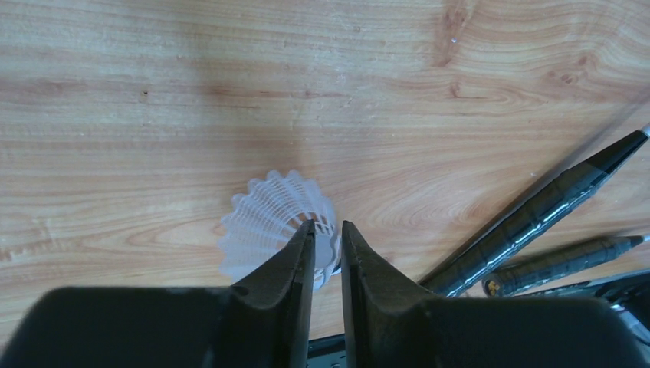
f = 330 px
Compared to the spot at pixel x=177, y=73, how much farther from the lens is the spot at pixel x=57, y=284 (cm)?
about 5.2 centimeters
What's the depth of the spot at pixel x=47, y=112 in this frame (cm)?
about 12.0 centimeters
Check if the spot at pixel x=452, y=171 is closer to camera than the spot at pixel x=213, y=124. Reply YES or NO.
NO
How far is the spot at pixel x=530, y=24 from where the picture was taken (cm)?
about 15.4 centimeters
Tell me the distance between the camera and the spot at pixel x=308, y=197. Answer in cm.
about 18.4 centimeters
